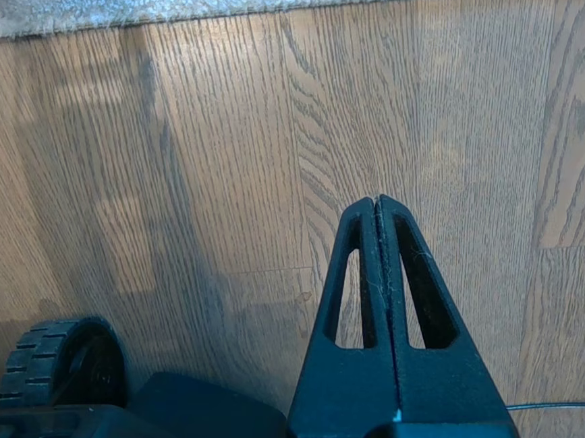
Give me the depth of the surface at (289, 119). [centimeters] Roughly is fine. Around 44 cm.
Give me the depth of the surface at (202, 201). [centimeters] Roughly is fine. Around 48 cm.
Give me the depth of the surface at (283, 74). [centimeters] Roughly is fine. Around 42 cm.
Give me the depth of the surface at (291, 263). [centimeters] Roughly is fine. Around 50 cm.
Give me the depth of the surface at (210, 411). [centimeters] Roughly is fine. Around 50 cm.
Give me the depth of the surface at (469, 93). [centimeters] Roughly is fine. Around 41 cm.
